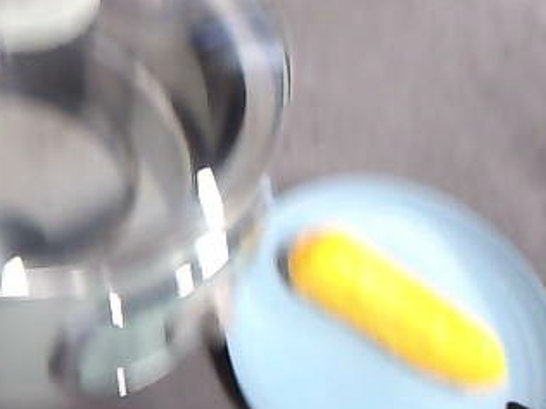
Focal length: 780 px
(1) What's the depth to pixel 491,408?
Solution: roughly 43.2 cm
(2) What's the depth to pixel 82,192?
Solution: roughly 40.8 cm
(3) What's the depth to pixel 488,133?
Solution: roughly 56.4 cm
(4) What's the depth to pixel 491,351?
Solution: roughly 42.2 cm
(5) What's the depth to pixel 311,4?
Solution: roughly 58.9 cm
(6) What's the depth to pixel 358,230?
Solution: roughly 47.5 cm
